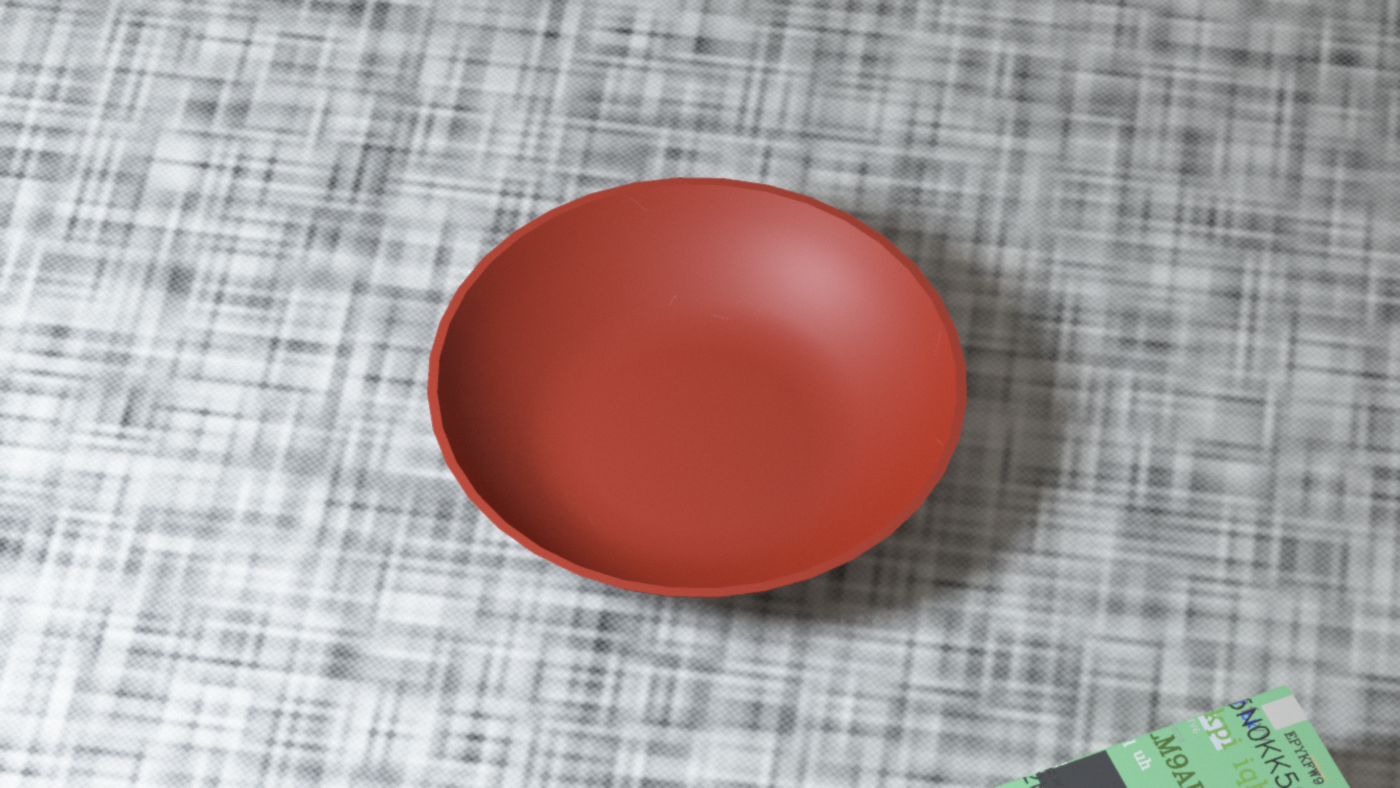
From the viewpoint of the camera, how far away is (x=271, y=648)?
136.9cm

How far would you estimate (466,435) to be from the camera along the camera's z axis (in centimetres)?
139.1

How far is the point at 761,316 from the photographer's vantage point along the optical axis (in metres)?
1.440

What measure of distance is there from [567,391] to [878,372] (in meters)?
0.094

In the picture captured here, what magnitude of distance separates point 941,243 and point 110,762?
0.312 m

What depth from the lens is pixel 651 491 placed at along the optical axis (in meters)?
1.401

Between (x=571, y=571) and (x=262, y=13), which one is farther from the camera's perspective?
(x=262, y=13)

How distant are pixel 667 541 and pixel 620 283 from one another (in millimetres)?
94

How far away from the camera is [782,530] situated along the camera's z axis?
1.393m

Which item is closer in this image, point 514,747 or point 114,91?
point 514,747

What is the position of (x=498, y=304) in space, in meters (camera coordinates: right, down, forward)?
(-0.061, -0.027, 1.422)

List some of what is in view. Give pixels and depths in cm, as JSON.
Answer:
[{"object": "bowl", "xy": [696, 387], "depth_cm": 142.6}]

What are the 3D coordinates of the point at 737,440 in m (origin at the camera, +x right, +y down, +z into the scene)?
(0.011, 0.014, 1.414)

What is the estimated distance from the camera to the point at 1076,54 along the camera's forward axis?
4.983 ft

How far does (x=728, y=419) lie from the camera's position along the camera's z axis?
4.655ft

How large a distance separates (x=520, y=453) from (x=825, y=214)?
12.0 cm

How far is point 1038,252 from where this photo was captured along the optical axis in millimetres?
1466
